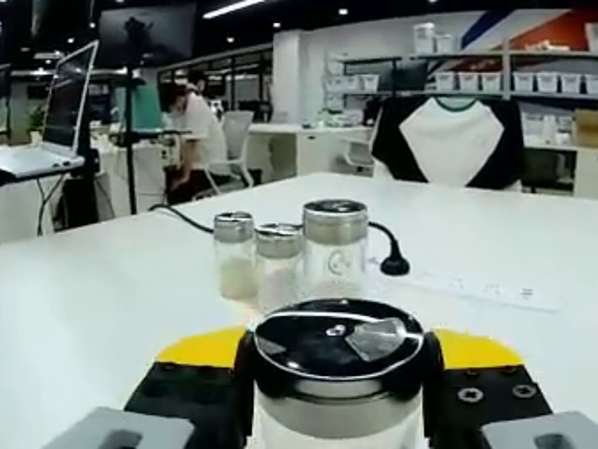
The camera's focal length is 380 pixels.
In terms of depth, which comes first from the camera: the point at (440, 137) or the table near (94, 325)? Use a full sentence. Between the point at (440, 137) and the table near (94, 325), the lens is nearest to the table near (94, 325).
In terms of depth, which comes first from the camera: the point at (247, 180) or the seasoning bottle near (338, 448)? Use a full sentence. Between the point at (247, 180) and the seasoning bottle near (338, 448), the lens is nearest to the seasoning bottle near (338, 448).
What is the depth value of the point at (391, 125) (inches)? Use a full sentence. The camera is separated from the point at (391, 125) by 43.4 inches.
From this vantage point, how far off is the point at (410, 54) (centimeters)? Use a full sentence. The camera is separated from the point at (410, 54) by 484.8 centimeters.
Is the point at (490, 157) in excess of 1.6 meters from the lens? no
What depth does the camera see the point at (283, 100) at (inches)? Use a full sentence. The range from the camera to the point at (283, 100) is 213.8 inches.
